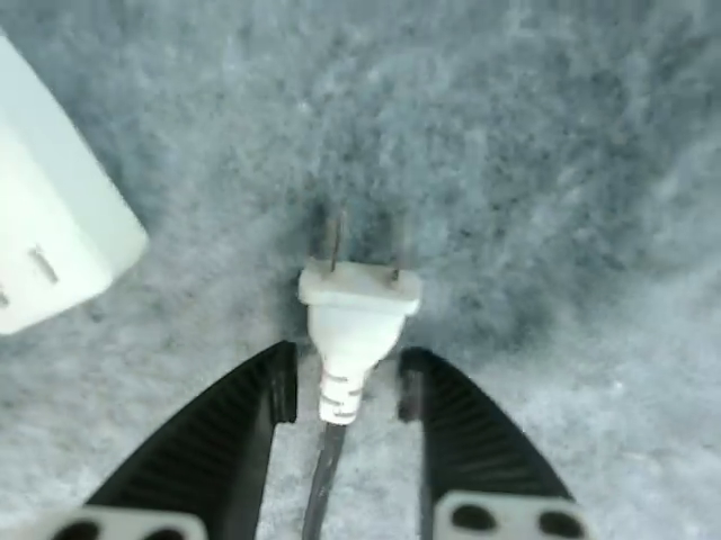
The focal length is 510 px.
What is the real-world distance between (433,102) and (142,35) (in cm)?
5.8

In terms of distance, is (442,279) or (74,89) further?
(442,279)

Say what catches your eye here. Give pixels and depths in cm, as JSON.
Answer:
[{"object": "two-prong plug", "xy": [357, 305], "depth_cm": 10.6}]

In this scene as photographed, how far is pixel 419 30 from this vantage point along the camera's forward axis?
0.328 feet

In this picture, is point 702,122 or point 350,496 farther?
point 350,496

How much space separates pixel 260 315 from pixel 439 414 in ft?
0.160

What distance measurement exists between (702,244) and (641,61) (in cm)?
4.9

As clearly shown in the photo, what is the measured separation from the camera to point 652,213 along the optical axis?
0.392ft

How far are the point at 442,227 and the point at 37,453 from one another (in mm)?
123

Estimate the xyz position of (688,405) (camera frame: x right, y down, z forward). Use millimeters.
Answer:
(95, 40, 145)

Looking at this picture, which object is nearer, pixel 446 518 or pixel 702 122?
pixel 446 518

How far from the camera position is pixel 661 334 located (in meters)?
0.134

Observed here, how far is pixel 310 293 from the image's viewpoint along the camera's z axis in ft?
0.345

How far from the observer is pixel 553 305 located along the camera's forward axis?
0.128 m

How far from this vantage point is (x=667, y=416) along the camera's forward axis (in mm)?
147

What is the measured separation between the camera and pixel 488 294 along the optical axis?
0.126 m

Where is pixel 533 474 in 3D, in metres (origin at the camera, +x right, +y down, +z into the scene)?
(0.029, 0.034, 0.084)

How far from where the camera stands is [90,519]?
7.3 centimetres
